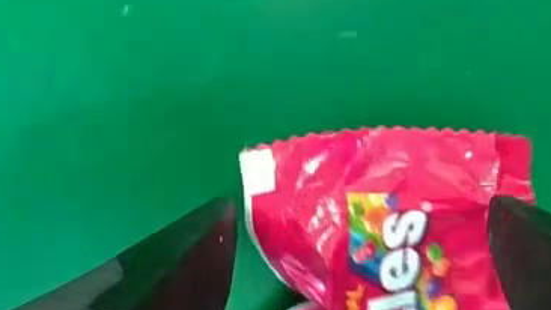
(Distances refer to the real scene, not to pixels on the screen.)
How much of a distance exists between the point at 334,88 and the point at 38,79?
0.064m

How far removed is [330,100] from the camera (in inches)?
4.51

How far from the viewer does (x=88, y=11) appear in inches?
4.13

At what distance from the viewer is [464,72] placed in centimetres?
11.7

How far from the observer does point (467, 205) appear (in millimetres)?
102

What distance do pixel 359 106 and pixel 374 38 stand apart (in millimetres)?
16

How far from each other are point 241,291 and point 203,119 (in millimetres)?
43

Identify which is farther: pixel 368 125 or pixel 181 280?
pixel 368 125

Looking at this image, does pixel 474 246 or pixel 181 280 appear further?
pixel 474 246

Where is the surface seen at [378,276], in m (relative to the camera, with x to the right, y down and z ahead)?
(0.022, 0.026, 0.103)

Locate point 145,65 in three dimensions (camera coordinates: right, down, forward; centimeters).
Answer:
(-2.8, -2.0, 10.8)

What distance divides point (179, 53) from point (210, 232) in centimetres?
4.3

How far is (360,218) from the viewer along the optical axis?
102mm

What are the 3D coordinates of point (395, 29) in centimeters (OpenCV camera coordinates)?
(2.9, -3.0, 11.3)

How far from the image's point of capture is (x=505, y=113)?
4.74 inches

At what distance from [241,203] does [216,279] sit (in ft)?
0.090

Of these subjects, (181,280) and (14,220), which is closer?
(181,280)

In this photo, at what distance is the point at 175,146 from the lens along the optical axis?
0.113 m

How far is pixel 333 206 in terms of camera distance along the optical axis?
10.3cm

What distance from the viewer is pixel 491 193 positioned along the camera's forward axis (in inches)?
4.08
